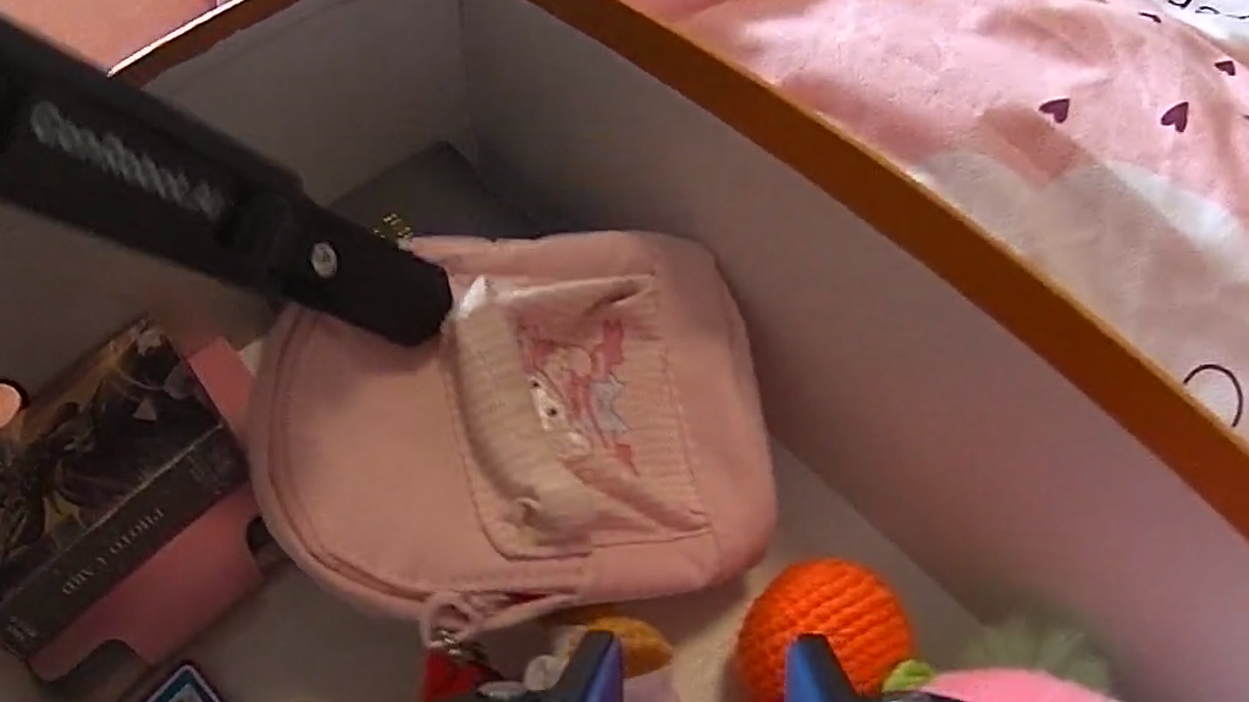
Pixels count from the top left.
What does the pink pouch at <543, 434> measure across?
83 millimeters
Estimate the camera's range to the pink pouch at <543, 434>.
190 millimeters
